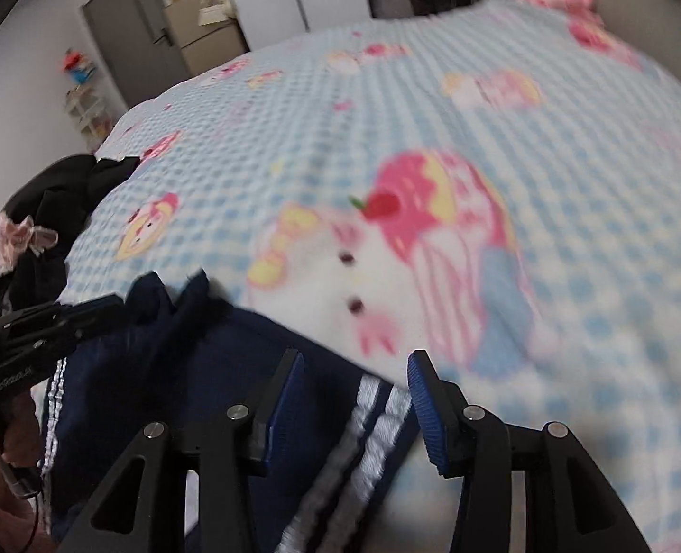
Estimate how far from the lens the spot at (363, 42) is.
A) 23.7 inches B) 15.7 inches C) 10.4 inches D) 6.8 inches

A

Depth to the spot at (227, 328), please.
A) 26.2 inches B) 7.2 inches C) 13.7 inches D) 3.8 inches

B

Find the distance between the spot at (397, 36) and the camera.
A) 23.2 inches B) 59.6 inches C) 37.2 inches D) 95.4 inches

A

